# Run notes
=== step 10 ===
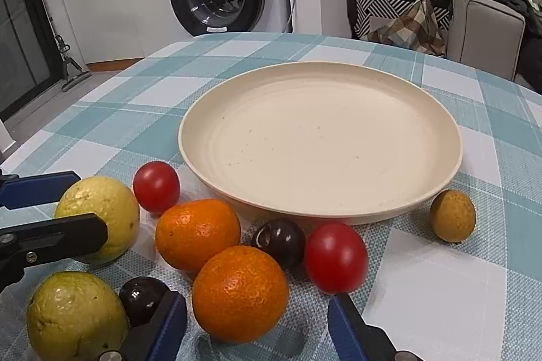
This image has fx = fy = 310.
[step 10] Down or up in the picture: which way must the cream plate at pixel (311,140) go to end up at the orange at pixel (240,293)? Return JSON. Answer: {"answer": "down"}
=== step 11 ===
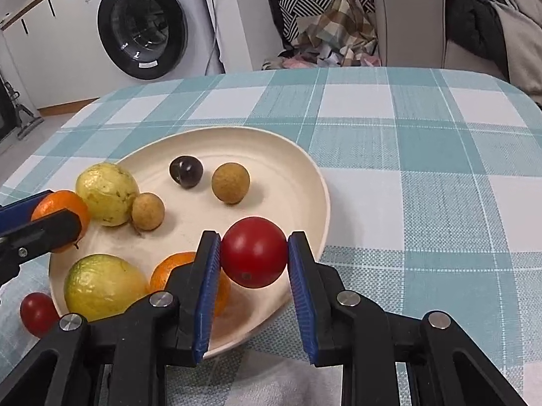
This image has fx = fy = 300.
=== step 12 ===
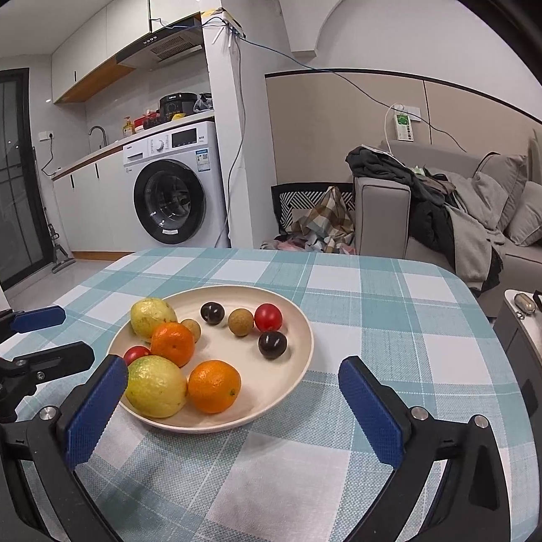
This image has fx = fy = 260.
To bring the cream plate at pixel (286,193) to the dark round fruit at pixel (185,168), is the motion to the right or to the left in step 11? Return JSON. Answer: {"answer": "left"}
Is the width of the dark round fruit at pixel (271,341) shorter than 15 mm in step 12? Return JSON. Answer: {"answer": false}
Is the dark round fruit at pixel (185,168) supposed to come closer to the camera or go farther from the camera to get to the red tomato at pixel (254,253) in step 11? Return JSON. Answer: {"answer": "closer"}
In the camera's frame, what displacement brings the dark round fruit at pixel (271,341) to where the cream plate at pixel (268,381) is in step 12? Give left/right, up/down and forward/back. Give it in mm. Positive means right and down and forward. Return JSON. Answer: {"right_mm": -3, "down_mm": 32, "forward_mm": -14}
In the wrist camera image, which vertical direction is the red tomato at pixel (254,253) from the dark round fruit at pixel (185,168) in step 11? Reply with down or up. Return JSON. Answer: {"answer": "down"}
